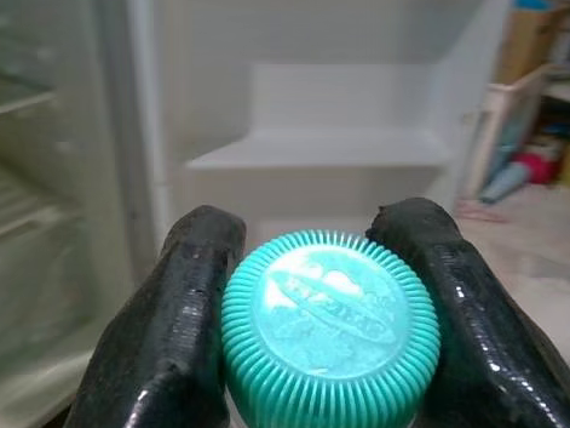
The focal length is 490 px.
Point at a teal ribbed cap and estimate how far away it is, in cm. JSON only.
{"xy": [329, 327], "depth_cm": 6.7}
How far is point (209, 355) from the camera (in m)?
0.063
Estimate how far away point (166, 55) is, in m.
0.487
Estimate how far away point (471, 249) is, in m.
0.076
